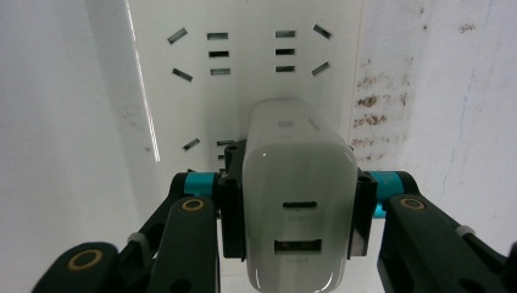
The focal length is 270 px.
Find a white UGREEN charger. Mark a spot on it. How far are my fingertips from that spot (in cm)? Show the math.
Where the fingertips would meet: pixel (279, 161), depth: about 11.2 cm
White UGREEN charger: pixel (300, 166), depth: about 7.0 cm
Forward = object depth - fingertip depth = 7.0 - 11.2 = -4.2 cm
Right of the fingertips: about 0.2 cm
Down from the fingertips: about -0.1 cm
Straight-line distance = sqrt(forward^2 + right^2 + down^2) = sqrt((-4.2)^2 + 0.2^2 + (-0.1)^2) = 4.2 cm
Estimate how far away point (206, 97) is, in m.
0.105
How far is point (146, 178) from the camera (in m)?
0.145
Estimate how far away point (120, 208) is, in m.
0.150
